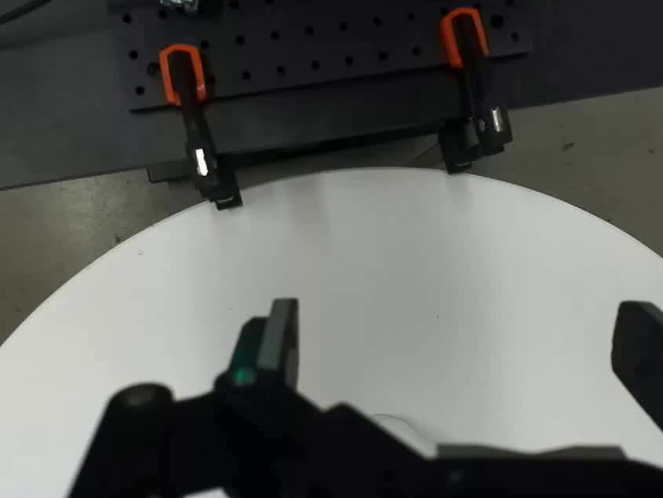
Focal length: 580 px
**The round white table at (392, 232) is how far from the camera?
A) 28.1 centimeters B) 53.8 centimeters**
B

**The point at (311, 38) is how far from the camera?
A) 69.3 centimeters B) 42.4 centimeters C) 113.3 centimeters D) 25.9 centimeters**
B

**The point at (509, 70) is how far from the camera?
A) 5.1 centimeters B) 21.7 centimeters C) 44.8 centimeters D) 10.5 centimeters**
C

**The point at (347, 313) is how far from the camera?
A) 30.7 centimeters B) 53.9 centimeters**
B

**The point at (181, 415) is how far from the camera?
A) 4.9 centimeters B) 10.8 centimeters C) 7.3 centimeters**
B

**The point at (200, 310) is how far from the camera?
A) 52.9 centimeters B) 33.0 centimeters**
A

